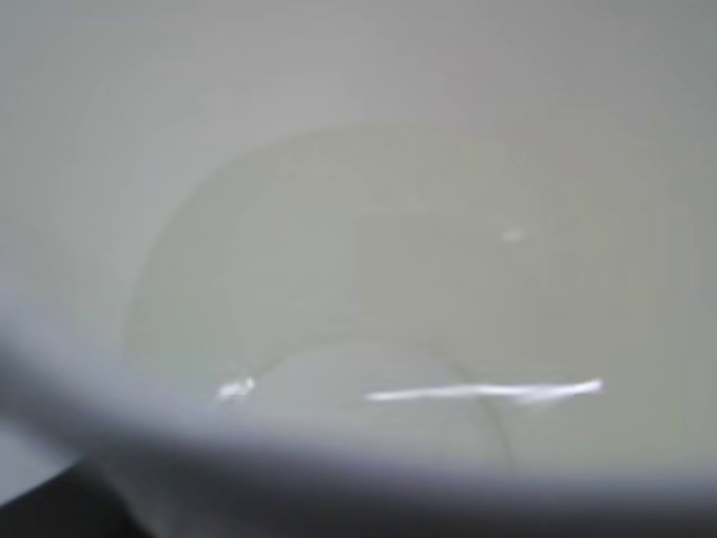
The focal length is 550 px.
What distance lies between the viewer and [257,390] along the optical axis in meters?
0.171

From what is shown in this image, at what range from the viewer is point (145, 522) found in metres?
0.067
